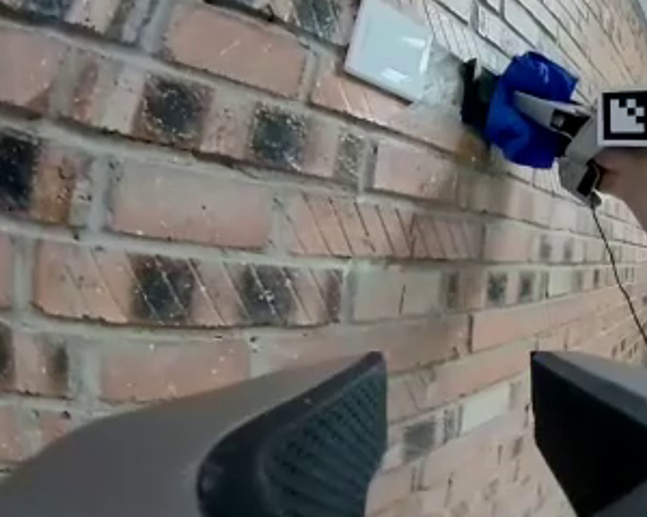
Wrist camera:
depth of pixel (544, 393):
9 cm
further back: pixel (553, 268) or pixel (216, 186):
Pixel (553, 268)
pixel (592, 263) camera distance:
54 cm
pixel (335, 227) camera depth:
28 cm
measured depth of pixel (486, 9):
32 cm
depth reading for pixel (384, 496):
34 cm
real distance pixel (592, 263) to pixel (486, 9):
56 cm
